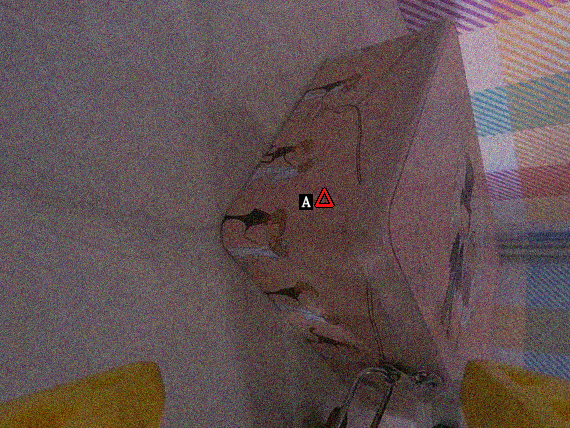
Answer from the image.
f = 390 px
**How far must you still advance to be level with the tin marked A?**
85 millimeters.

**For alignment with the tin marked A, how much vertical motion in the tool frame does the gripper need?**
Up by 16 millimeters.

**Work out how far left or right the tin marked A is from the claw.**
Right by 6 millimeters.

